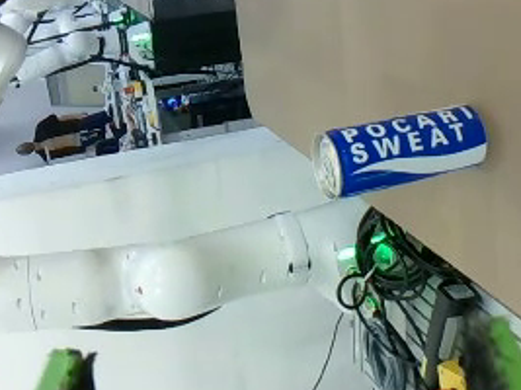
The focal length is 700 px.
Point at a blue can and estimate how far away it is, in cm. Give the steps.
Position in the image: (400, 151)
Edges: (314, 167), (484, 135)
Size in pixels = sqrt((484 - 314)^2 + (167 - 135)^2) = 173 px
True size: about 13.6 cm
Distance = focal length * true size / size in pixels = 700 * 13.6 / 173 = 55.0 cm
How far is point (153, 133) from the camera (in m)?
3.083
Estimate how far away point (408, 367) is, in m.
1.020
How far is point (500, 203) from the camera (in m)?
0.541
